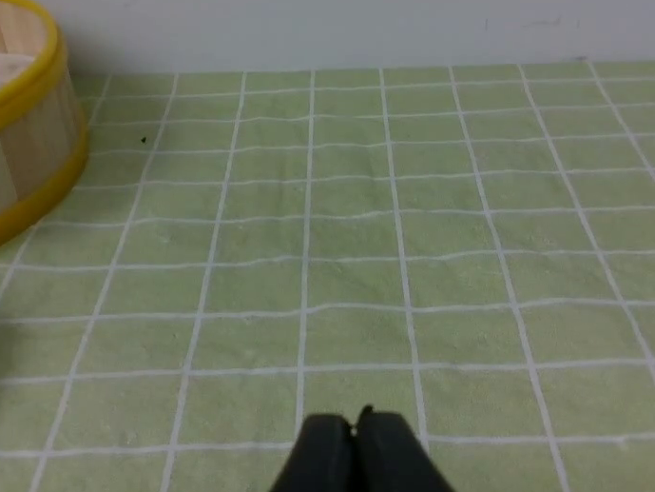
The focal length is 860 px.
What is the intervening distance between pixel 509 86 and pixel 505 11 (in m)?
0.05

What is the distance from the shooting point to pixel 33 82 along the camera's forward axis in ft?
1.48

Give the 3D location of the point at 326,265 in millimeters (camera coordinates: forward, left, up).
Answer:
(420, 0, -9)

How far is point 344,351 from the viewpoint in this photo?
36.7 cm

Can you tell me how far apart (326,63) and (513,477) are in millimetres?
376

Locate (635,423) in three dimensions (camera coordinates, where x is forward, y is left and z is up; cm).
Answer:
(32.5, -11.6, -6.7)

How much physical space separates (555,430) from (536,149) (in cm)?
22.1

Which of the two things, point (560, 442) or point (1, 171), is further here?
point (1, 171)

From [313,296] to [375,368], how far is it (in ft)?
0.19

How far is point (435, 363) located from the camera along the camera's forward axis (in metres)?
0.36

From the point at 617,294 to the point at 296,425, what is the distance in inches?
6.33

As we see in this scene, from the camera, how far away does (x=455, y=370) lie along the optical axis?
1.157 feet

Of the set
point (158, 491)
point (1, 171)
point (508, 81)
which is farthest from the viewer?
point (508, 81)

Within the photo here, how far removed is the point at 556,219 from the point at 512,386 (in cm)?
12.8

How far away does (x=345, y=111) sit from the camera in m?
0.56

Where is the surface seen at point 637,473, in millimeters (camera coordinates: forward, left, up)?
(306, -110, -80)

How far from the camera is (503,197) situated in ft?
1.51

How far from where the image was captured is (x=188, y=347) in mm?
375

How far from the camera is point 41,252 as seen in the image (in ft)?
1.44

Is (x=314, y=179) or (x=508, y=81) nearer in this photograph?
(x=314, y=179)

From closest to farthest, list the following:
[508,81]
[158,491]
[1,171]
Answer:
[158,491]
[1,171]
[508,81]

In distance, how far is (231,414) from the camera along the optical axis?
34.0 cm

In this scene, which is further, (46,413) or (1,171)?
(1,171)
